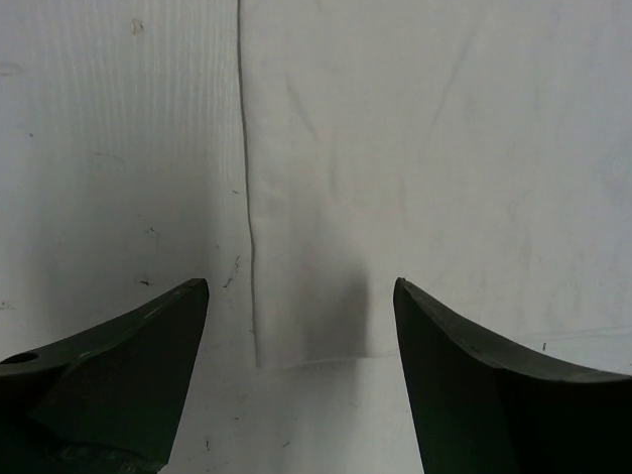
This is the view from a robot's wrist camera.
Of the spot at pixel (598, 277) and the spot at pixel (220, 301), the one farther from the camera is the spot at pixel (598, 277).
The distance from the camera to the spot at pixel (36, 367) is 6.5 cm.
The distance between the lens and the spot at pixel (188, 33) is 15.1 cm.
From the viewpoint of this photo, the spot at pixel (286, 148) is 16.3 cm away.
